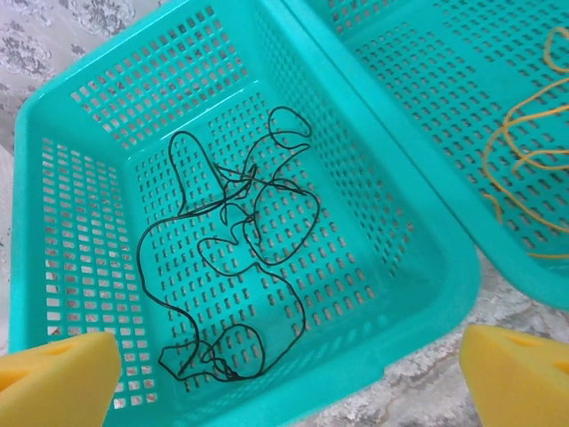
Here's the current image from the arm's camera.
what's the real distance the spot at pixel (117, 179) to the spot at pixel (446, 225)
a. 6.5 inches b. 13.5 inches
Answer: b
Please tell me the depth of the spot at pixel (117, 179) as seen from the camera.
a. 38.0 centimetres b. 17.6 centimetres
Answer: a
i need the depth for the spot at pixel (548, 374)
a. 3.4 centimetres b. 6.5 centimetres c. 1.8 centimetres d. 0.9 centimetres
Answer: b
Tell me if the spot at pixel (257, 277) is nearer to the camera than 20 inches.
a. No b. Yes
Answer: b
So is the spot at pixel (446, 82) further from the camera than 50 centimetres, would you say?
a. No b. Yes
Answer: a
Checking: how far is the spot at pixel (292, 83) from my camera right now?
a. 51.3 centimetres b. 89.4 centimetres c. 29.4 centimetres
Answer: c
